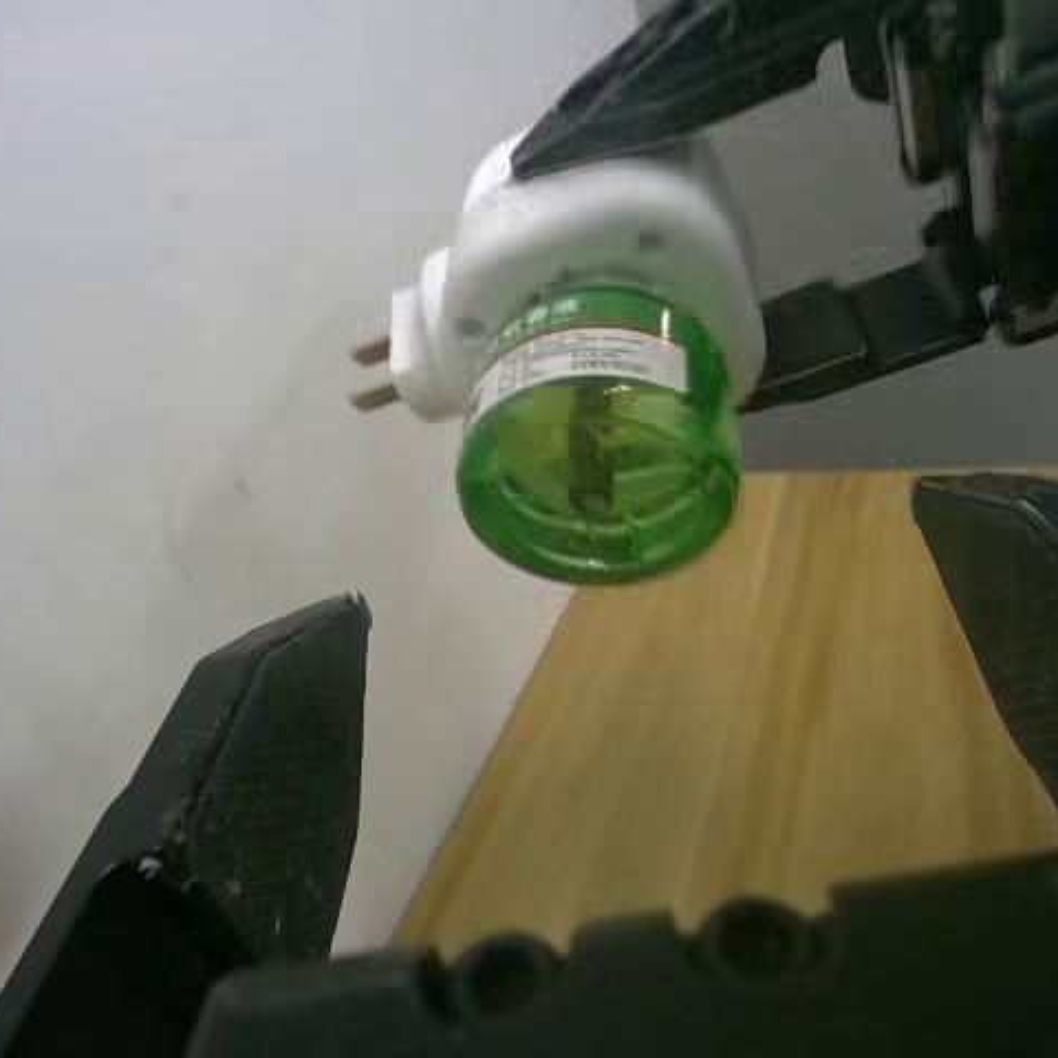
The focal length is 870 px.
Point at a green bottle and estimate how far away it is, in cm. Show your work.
Pixel: (605, 468)
Opposite edges: (598, 287), (598, 583)
Size in the image = 583 - 287 = 296 px
True size ~ 4.5 cm
Depth = focal length * true size / size in the image = 870 * 4.5 / 296 = 13.2 cm
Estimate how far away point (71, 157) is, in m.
0.158
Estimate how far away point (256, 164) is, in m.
0.204
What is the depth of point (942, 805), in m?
0.333
